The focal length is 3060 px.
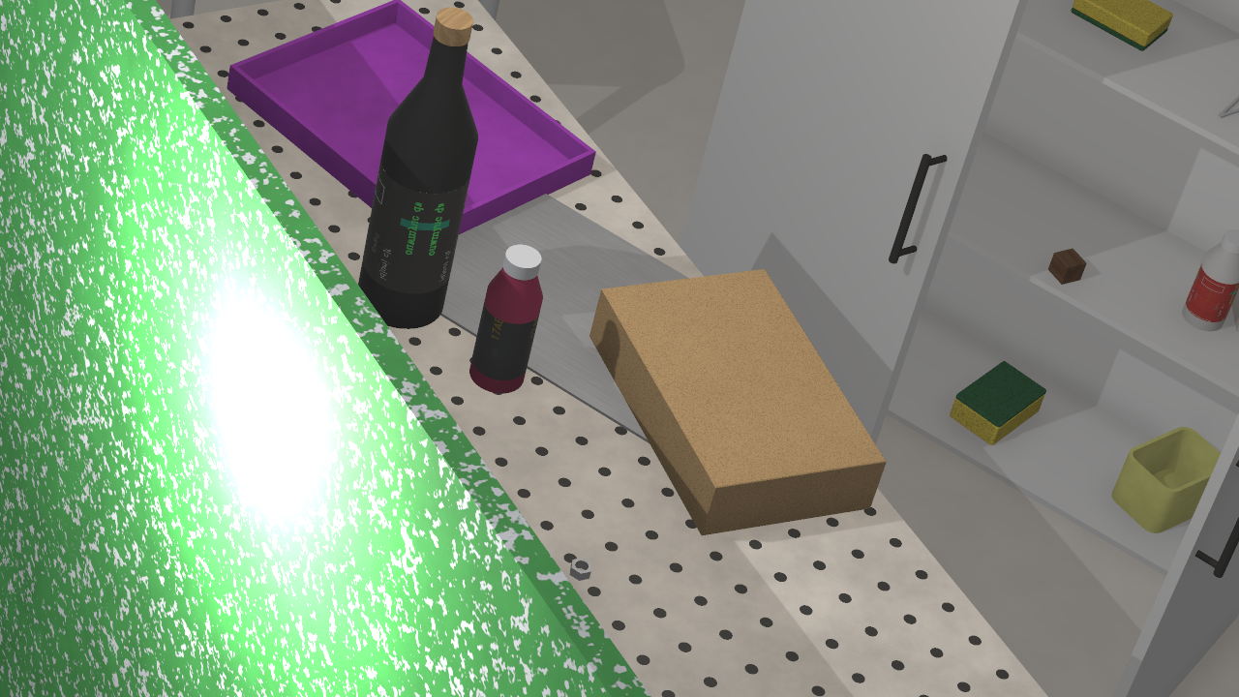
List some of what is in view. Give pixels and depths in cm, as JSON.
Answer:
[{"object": "tray", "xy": [365, 82], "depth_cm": 287.2}]

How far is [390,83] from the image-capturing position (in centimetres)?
287.9

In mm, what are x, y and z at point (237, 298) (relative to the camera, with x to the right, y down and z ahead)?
(-237, -31, 1901)

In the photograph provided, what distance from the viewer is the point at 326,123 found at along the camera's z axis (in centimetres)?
281.5

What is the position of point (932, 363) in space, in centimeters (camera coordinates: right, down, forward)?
(41.4, 2.0, 404.5)

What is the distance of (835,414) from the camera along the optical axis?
100.85 inches

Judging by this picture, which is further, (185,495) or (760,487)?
(760,487)

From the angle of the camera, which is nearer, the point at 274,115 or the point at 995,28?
the point at 274,115

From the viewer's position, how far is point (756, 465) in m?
2.495

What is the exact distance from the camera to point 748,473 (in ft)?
8.156

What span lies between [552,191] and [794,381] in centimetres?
35.1

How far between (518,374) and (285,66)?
1.518ft

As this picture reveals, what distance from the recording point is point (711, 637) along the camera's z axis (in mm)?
2423

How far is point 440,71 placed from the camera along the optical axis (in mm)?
2472

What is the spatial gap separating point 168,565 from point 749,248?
1851 mm

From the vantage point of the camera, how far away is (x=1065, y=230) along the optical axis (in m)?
3.807

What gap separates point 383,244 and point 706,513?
358 mm

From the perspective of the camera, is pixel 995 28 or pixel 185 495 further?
pixel 995 28
